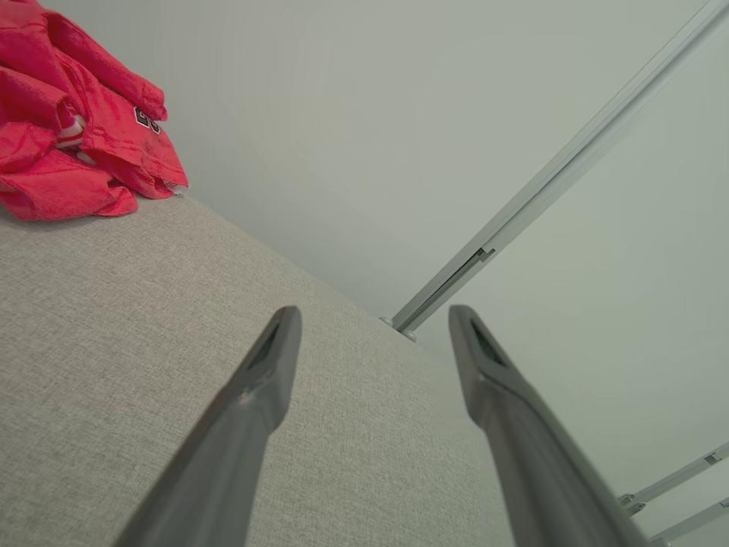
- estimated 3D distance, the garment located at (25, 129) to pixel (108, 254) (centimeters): 9
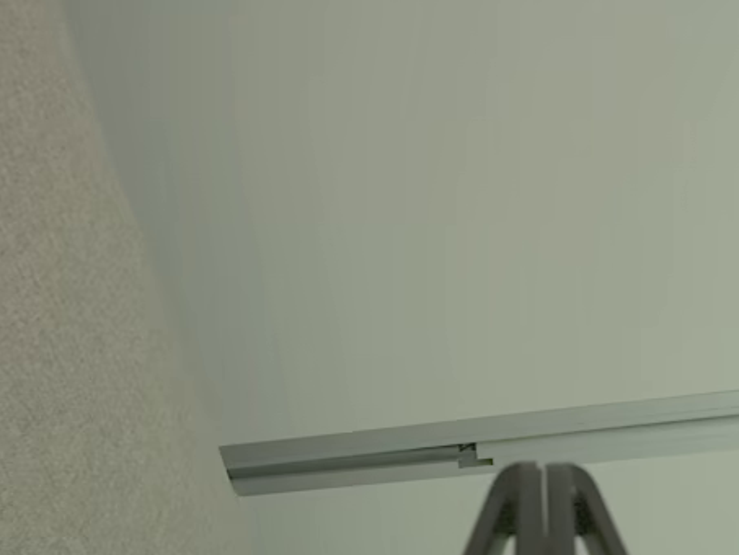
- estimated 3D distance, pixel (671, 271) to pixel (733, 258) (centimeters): 5
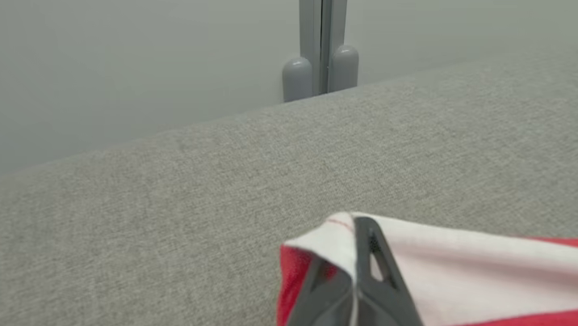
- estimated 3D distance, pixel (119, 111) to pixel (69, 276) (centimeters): 35
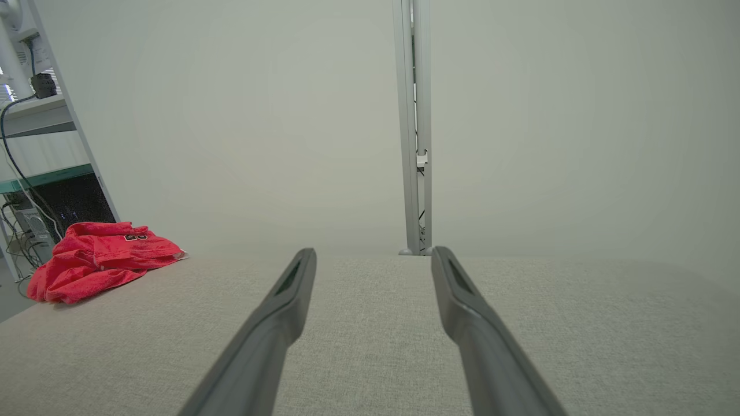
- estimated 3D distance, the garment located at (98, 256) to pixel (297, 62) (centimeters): 54
